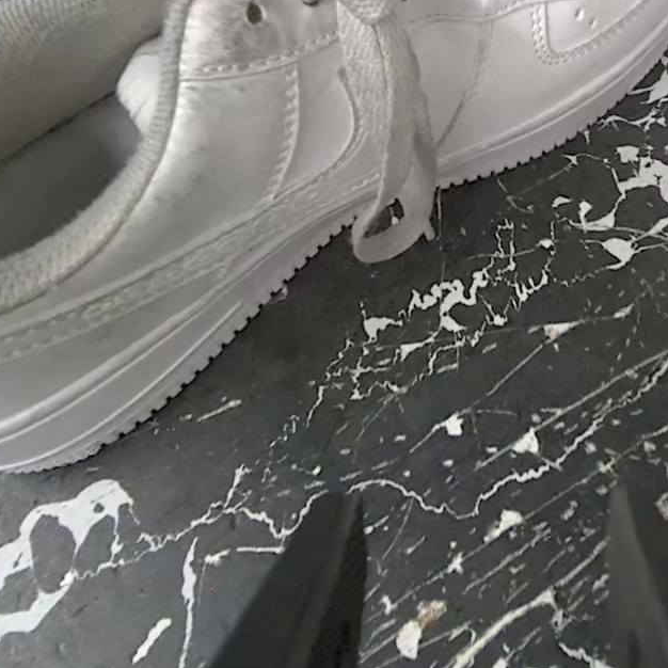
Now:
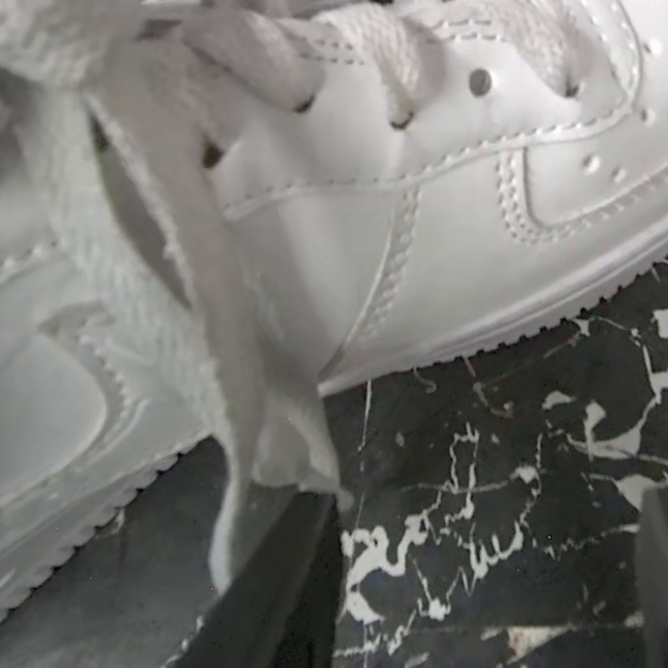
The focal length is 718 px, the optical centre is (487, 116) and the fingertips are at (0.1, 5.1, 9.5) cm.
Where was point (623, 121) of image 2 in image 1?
out of view
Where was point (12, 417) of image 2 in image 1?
[319, 123]
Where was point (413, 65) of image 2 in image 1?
out of view
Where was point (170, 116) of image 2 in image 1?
out of view
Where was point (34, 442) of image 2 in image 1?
[323, 143]
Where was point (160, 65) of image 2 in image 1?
out of view
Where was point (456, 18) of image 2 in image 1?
out of view
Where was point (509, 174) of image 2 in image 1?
[538, 18]
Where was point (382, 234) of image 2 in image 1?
[475, 50]
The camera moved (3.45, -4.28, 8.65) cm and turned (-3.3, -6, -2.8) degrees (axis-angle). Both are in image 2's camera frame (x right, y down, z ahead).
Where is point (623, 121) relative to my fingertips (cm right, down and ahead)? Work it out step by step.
Same point in image 1: out of view, so can't triangulate
Estimated depth ≈ 12.9 cm
Right of the camera = (x - centre x) × depth / focal length = (623 - 487) × 12.9 / 718 = 2.4 cm
Down from the camera = (y - centre y) × depth / focal length = (121 - 116) × 12.9 / 718 = 0.1 cm
From the fingertips = (right, down, depth) - fingertips = (2.4, 0.1, 12.9) - (0.1, 5.1, 9.5) = (2.3, -5.0, 3.4) cm
If I closed now, would that point be between the fingertips? no
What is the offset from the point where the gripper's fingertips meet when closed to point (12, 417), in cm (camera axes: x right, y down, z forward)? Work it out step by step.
Same point in image 1: (319, 123)
Lens distortion: small
With the camera's turn undone = (319, 123) rotated by (3.3, 6, 2.8) degrees = (397, 76)
Parallax in x = 397 - 12 = 385 px
Pixels from centre = 397 - 487 = -90 px
Depth = (focal length × move right - pixels from centre × move ahead) / parallax = (718 × 3.45 - (-90) × 8.65) / 385 = (2477.1 - (-778.5)) / 385 = 3255.6 / 385 = 8.5 cm
Right of the camera ≈ -5.6 cm
Down from the camera ≈ 3.3 cm
From the fingertips = (right, down, depth) - fingertips = (-5.6, 3.3, 8.5) - (0.1, 5.1, 9.5) = (-5.7, -1.8, -1.0) cm
If I closed now, would that point be between the fingertips? no
